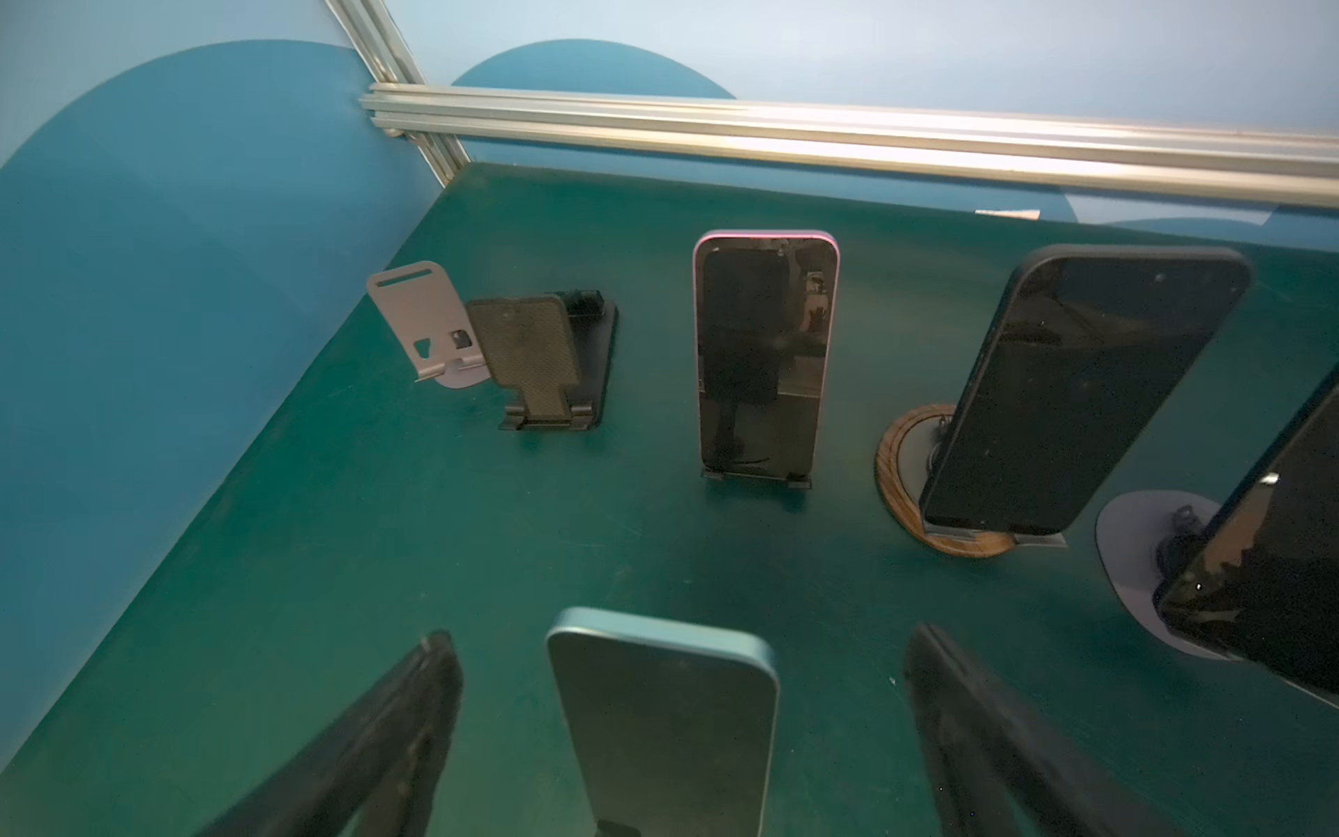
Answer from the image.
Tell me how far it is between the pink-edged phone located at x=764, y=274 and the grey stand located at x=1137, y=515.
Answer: about 26.0 cm
